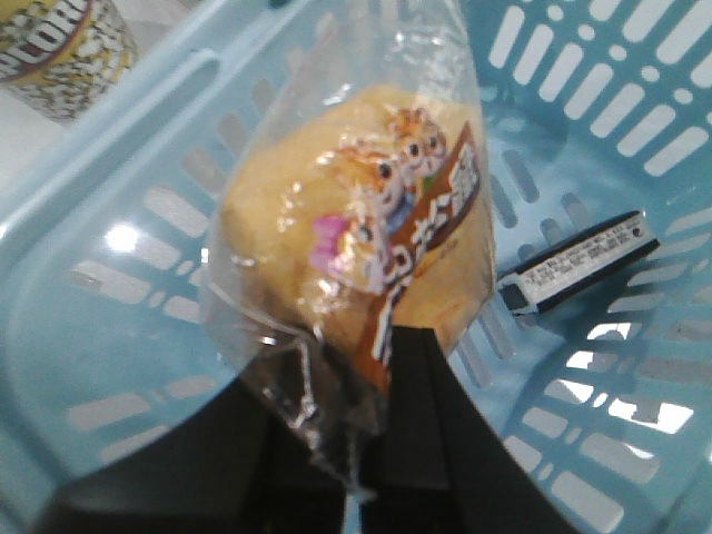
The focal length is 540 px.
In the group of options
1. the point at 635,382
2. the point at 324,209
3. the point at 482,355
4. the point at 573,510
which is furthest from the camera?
the point at 482,355

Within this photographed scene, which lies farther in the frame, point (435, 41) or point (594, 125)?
point (594, 125)

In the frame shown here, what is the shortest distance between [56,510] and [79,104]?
0.369 m

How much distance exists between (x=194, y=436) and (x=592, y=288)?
28.4cm

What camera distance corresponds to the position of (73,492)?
2.51 inches

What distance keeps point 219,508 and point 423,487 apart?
2.6cm

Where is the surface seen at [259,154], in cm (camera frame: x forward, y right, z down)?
(12.6, -2.3, -2.0)

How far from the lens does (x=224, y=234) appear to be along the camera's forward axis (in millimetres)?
112

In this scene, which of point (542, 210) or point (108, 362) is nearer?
point (108, 362)

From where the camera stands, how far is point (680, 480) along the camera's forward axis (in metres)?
0.169

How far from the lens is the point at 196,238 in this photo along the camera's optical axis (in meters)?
0.252

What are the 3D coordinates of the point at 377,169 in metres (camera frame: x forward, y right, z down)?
(0.113, 0.004, -0.015)

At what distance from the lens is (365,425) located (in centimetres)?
8.5

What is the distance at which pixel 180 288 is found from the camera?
0.269 m

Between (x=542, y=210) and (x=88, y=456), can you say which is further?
(x=542, y=210)

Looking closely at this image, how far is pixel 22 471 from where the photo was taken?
152 millimetres

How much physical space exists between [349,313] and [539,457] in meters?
0.191

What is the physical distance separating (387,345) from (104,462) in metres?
0.134

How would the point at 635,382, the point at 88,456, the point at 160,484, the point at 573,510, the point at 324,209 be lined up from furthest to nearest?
1. the point at 635,382
2. the point at 573,510
3. the point at 88,456
4. the point at 324,209
5. the point at 160,484

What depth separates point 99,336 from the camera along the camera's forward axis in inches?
8.58

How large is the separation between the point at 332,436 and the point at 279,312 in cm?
2.4

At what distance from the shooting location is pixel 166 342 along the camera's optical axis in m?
0.272

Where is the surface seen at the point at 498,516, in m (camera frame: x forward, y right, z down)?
(0.068, 0.017, 0.034)
